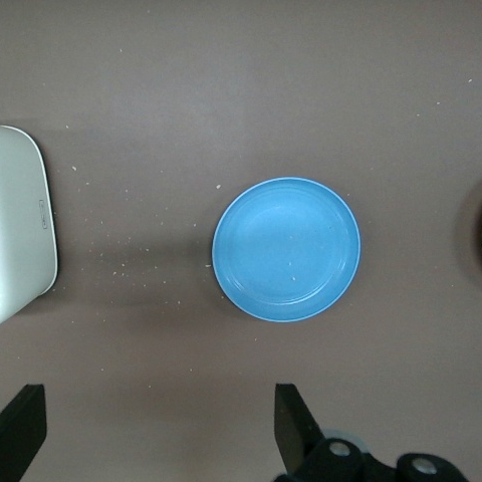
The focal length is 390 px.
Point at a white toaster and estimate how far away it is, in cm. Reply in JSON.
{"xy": [12, 221], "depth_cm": 41.3}
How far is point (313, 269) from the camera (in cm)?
54.4
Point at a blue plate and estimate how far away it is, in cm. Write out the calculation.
Position in the image: (286, 248)
Edge pixels: (212, 250), (360, 250)
Apparent size = 360 − 212 = 148 px
True size ≈ 20.0 cm
Distance from the camera = focal length × true size ÷ apparent size = 390 × 20.0 ÷ 148 = 52.7 cm
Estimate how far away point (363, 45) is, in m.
0.49
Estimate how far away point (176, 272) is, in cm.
55.4
